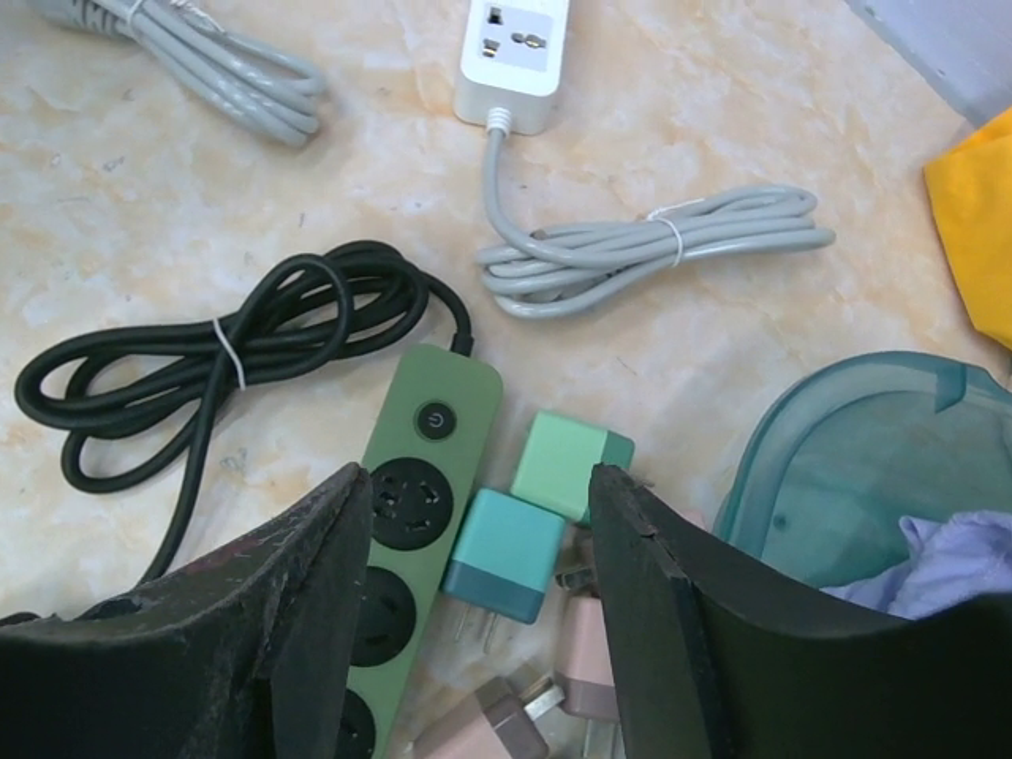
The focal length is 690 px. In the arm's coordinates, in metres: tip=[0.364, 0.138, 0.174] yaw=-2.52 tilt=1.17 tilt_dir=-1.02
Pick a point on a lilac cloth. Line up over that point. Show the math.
Lilac cloth: at (979, 554)
Spot straight below the gripper: (437, 530)
Error right in the image: about 0.217 m
Error up in the image: about -0.009 m
Image right, in the arm's axes = (cos(yaw), sin(yaw)) = (cos(-2.52), sin(-2.52)) = (-0.813, -0.582)
Image up, in the arm's axes = (-sin(yaw), cos(yaw)) = (0.582, -0.813)
Move = error right * image right + error up * image up = 0.217 * (-0.813, -0.582) + (-0.009) * (0.582, -0.813) = (-0.182, -0.119) m
Target = tip + move = (0.364, 0.138) + (-0.182, -0.119) = (0.182, 0.019) m
Length of the move = sqrt((-0.182)^2 + (-0.119)^2) = 0.217 m
Lined up before the move (within 0.02 m)? 0.217 >= 0.02, so no
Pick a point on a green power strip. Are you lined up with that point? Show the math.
Green power strip: at (445, 396)
Spot straight below the gripper: (437, 530)
Error right in the image: about 0.001 m
Error up in the image: about 0.055 m
Image right, in the arm's axes = (cos(yaw), sin(yaw)) = (cos(-2.52), sin(-2.52)) = (-0.813, -0.582)
Image up, in the arm's axes = (-sin(yaw), cos(yaw)) = (0.582, -0.813)
Move = error right * image right + error up * image up = 0.001 * (-0.813, -0.582) + 0.055 * (0.582, -0.813) = (0.031, -0.045) m
Target = tip + move = (0.364, 0.138) + (0.031, -0.045) = (0.395, 0.093) m
Length of the move = sqrt(0.031^2 + (-0.045)^2) = 0.055 m
Lined up (within 0.02 m)? 0.055 >= 0.02, so no
